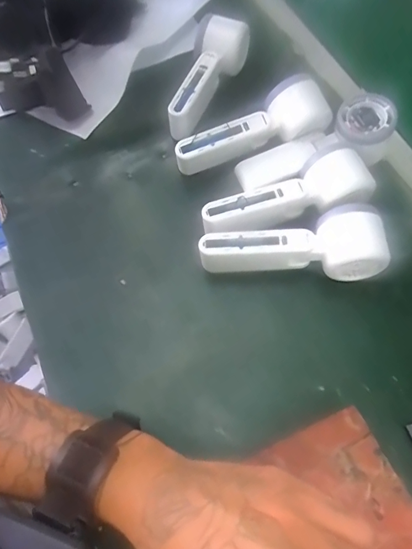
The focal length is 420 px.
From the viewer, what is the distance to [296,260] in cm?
38.7

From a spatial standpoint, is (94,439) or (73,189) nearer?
(94,439)

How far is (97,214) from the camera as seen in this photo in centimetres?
42.9

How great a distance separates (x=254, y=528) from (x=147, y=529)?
0.205 ft

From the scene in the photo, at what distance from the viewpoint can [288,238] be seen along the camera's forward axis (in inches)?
14.72

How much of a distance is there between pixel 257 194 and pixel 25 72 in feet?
0.940

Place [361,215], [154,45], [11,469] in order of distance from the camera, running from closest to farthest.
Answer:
[11,469] < [361,215] < [154,45]

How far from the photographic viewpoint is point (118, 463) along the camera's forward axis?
25.6cm

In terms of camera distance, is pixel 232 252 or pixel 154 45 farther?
pixel 154 45

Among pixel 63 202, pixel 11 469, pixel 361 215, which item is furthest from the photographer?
pixel 63 202

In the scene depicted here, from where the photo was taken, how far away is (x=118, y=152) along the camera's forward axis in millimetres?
460

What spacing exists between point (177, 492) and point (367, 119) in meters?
0.378

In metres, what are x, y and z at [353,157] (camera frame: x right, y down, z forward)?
(0.138, -0.110, 0.394)

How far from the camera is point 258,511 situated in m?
0.228

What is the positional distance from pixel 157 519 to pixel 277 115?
369 millimetres

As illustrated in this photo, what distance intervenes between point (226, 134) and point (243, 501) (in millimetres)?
328

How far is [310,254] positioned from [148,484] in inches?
9.04

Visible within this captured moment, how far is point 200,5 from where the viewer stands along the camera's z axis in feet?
1.721

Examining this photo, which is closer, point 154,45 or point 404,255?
point 404,255

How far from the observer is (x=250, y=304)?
39.6cm

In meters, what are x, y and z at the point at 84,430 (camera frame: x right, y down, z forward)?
(-0.078, 0.101, 0.273)

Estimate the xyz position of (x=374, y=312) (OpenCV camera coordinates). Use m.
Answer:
(0.155, 0.035, 0.389)

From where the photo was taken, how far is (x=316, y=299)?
0.389 m
